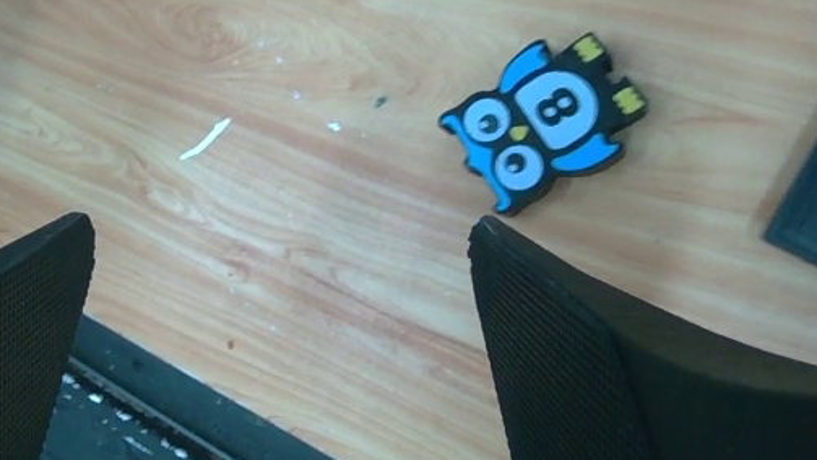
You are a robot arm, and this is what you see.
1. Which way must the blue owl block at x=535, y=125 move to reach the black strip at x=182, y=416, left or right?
Left
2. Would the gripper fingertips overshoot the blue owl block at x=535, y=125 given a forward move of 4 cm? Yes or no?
No
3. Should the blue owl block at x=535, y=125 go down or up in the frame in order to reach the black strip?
Down
